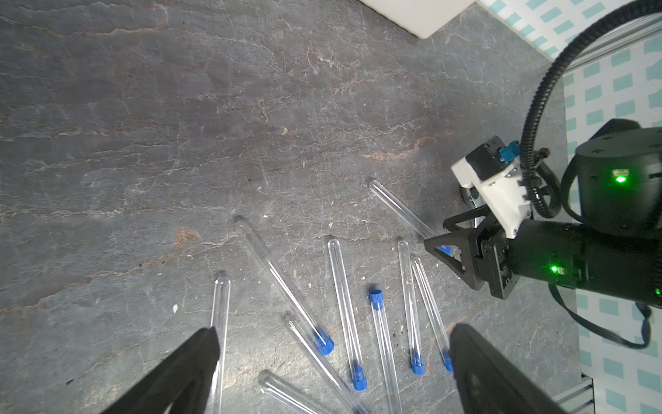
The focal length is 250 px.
Estimate the camera's range to the point at <359, 378>. (in cm) Digits only. Answer: 28.1
Using depth, how far is the point at <76, 141> from the point at <454, 33>? (in cm) Digits only. Answer: 53.5
the depth at the point at <315, 244>? (in cm) Digits only. Answer: 27.8
So how far away from us is the point at <76, 141> in this picture? (in cm) Digits only. Answer: 19.2
How much farther off is the point at <343, 124> than the point at <69, 18>? (in cm) Digits only. Answer: 11.4
I'm trying to figure out if the point at <167, 194> or the point at <454, 33> is closer to the camera. Which? Answer: point at <167, 194>
Give an estimate of the distance between the point at <167, 194> and the point at <359, 378>. (in cm) Digits only. Answer: 26.8
Straight-line distance, the point at <69, 18> to the point at <343, 124>? (in cm) Digits only. Answer: 25.6
